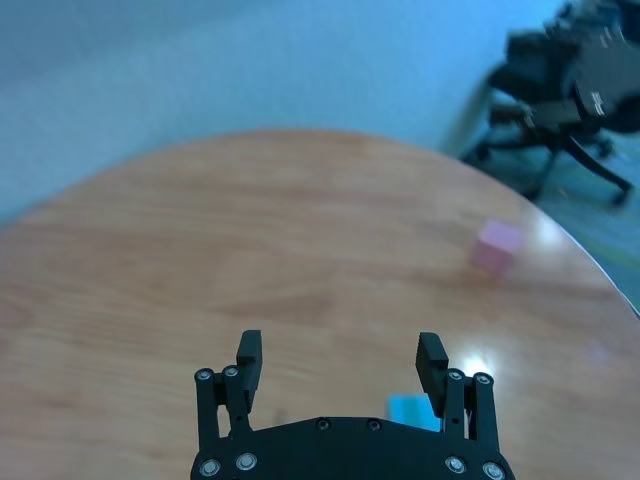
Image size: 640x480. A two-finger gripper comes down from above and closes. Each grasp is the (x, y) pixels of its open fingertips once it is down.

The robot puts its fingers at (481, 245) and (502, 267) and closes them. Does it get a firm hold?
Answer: No

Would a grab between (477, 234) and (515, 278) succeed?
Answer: Yes

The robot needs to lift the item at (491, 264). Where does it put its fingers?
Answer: [[465, 242], [523, 267]]

